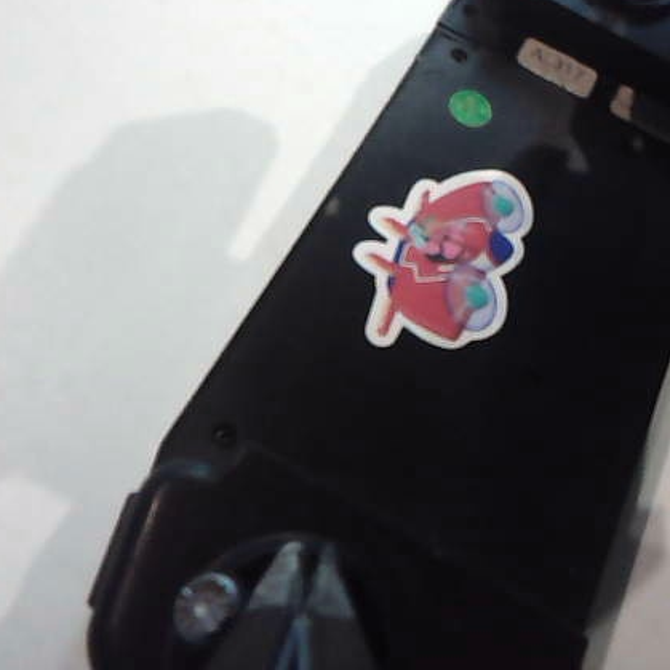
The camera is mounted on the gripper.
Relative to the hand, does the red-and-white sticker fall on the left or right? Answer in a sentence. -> From the hand's current position, the red-and-white sticker is to the right.
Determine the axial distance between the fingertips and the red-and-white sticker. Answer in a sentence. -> In the gripper's forward direction, the gap from the tips to the red-and-white sticker measures 70 millimetres.
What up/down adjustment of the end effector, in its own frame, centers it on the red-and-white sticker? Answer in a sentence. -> In the gripper's frame, the red-and-white sticker sits relative to its pointing line, up or down, at 12 millimetres up.
